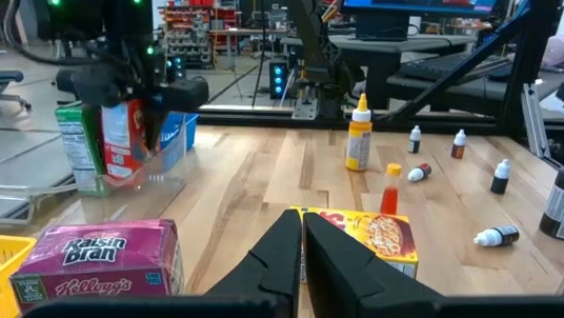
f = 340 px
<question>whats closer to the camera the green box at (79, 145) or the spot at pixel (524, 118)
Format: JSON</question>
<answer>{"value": "green box at (79, 145)"}</answer>
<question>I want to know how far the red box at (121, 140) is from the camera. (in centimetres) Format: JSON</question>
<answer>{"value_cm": 43.5}</answer>
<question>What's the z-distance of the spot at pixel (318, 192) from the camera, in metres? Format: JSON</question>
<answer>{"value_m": 0.512}</answer>
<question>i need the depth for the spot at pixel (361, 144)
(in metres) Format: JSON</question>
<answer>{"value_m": 0.559}</answer>
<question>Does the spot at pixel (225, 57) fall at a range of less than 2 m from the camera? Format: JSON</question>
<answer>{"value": false}</answer>
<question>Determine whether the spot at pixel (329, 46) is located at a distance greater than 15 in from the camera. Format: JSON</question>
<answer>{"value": true}</answer>
